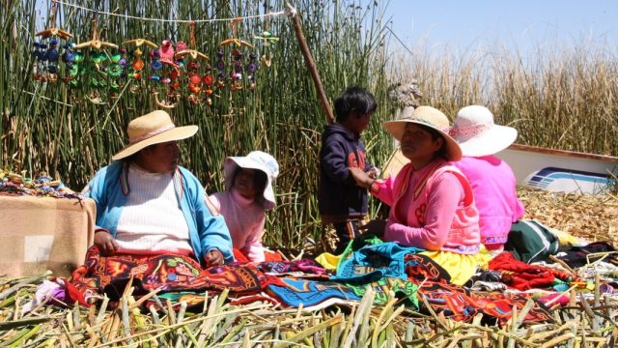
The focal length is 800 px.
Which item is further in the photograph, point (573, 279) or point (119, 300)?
point (573, 279)

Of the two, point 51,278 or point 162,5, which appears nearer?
point 51,278

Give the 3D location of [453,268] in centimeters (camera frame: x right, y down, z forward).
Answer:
(67, 44, 369)

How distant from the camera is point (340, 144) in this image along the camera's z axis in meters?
4.50

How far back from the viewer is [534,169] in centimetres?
754

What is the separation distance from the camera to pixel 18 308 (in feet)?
9.09

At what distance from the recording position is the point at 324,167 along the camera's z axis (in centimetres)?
450

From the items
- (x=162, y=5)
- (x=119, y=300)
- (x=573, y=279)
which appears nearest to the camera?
(x=119, y=300)

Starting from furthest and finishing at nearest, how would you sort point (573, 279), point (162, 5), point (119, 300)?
1. point (162, 5)
2. point (573, 279)
3. point (119, 300)

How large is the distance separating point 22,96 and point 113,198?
3.34 ft

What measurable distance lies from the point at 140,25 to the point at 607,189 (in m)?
5.02

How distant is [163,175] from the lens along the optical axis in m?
3.57

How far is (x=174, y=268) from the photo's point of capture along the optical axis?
125 inches

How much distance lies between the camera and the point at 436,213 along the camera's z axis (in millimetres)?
3691

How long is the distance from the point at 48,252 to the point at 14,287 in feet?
1.02

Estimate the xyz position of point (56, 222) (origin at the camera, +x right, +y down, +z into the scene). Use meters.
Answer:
(-1.02, 0.20, 3.21)

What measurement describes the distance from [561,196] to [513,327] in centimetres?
467

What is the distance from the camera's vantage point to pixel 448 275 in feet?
11.8

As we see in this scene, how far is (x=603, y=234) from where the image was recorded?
19.8 feet

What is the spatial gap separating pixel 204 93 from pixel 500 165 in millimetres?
1761

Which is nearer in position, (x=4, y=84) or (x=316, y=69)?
(x=4, y=84)

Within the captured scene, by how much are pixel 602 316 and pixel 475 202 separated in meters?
1.31

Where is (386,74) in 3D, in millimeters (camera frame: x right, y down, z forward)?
(569, -724, 5824)
